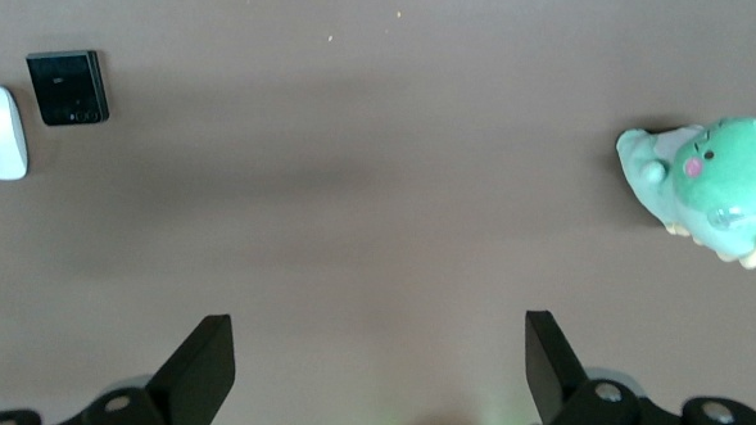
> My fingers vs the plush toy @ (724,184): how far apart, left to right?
Right: 0.282 m
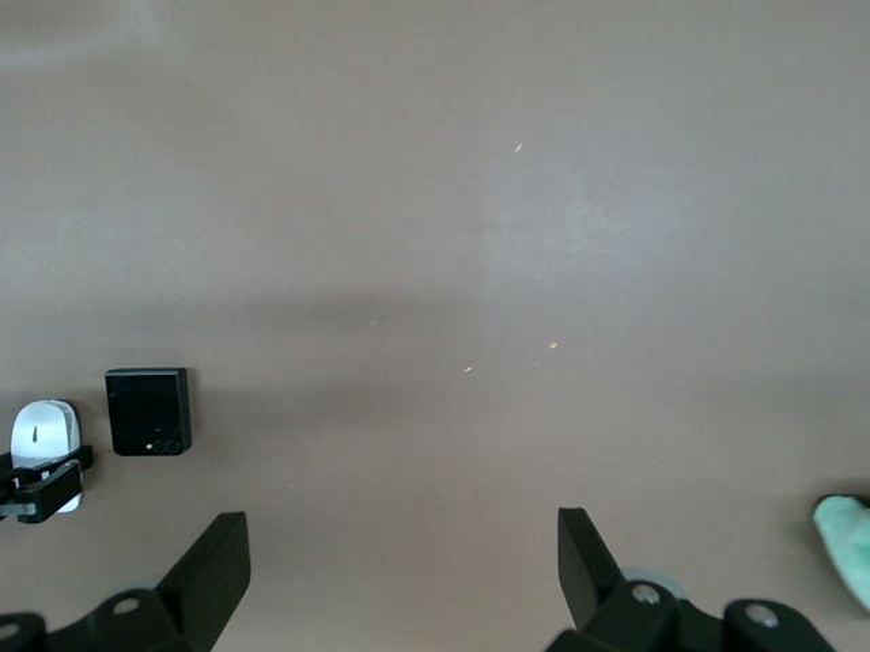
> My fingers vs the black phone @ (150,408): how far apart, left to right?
Left: 0.258 m
